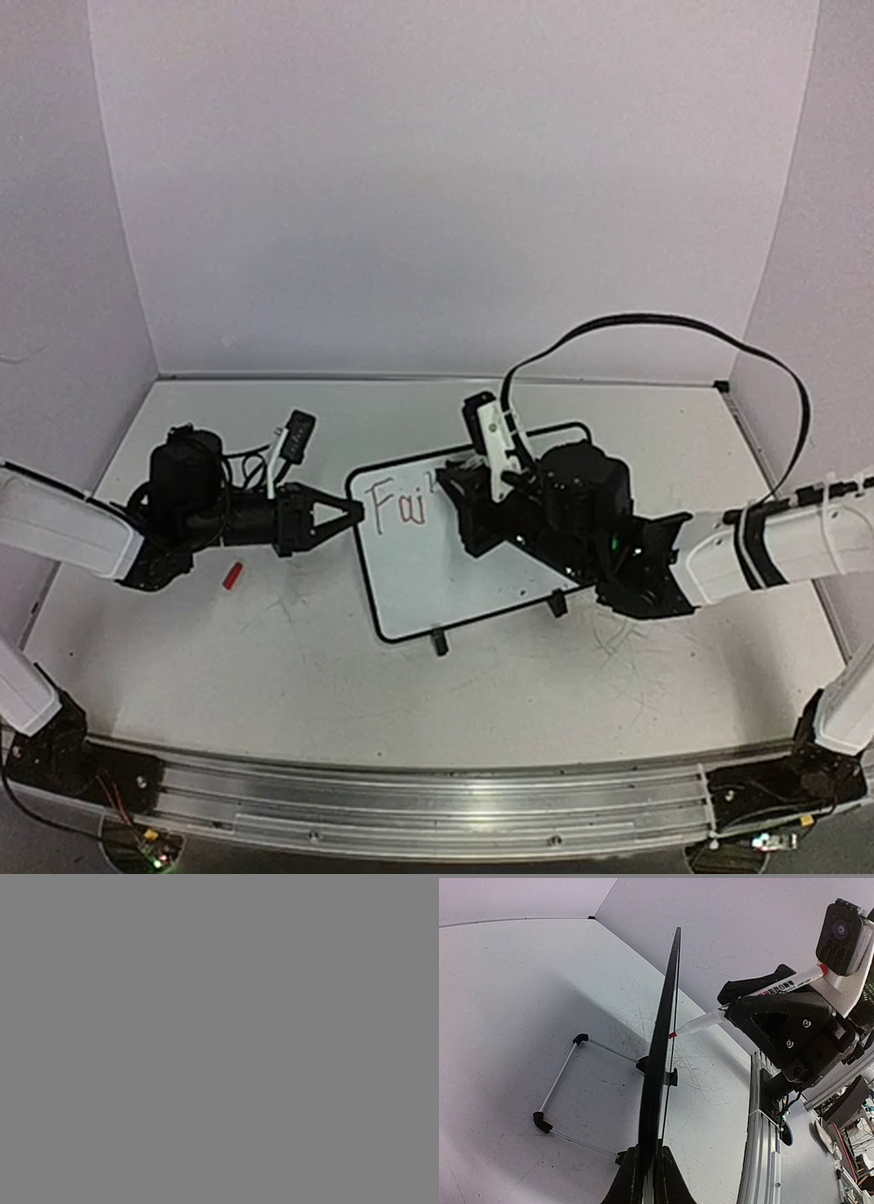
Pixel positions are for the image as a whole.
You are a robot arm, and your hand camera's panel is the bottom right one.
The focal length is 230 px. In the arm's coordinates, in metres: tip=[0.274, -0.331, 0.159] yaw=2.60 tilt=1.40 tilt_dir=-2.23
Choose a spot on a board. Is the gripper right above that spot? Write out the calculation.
Board: at (660, 1054)
Spot straight below the gripper: (561, 1199)
Error right in the image ≈ -0.020 m (measured in the arm's xy plane; from this camera angle, the point appears right of the landing spot)
Error up in the image ≈ 0.020 m
Image right, in the arm's axes = (cos(yaw), sin(yaw)) = (cos(2.60), sin(2.60)) = (-0.857, 0.516)
Image up, in the arm's axes = (-sin(yaw), cos(yaw)) = (-0.516, -0.857)
Move = error right × image right + error up × image up = -0.020 × (-0.857, 0.516) + 0.020 × (-0.516, -0.857) = (0.007, -0.027) m
New position = tip + move = (0.274, -0.331) + (0.007, -0.027) = (0.281, -0.358) m
Distance to move = √(0.007² + (-0.027)²) = 0.028 m
Lined up (within 0.02 m)? 0.028 ≥ 0.02, so no
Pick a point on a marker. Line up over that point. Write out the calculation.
Marker: at (790, 982)
Spot straight below the gripper: (561, 1199)
Error right in the image ≈ 0.060 m
Error up in the image ≈ 0.093 m
Image right, in the arm's axes = (cos(yaw), sin(yaw)) = (cos(2.60), sin(2.60)) = (-0.857, 0.516)
Image up, in the arm's axes = (-sin(yaw), cos(yaw)) = (-0.516, -0.857)
Move = error right × image right + error up × image up = 0.060 × (-0.857, 0.516) + 0.093 × (-0.516, -0.857) = (-0.099, -0.049) m
New position = tip + move = (0.274, -0.331) + (-0.099, -0.049) = (0.175, -0.380) m
Distance to move = √((-0.099)² + (-0.049)²) = 0.110 m
Already lined up (within 0.02 m)? 0.110 ≥ 0.02, so no
